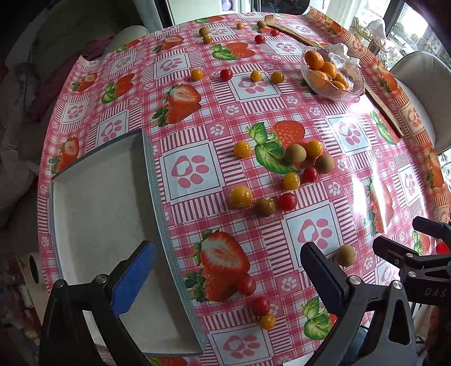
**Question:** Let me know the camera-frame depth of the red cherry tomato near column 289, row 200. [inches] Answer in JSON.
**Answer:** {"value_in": 7.3}

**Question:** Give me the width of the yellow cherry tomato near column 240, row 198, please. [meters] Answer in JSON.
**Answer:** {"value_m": 0.024}

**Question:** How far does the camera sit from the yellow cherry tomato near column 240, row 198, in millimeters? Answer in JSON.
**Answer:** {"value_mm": 184}

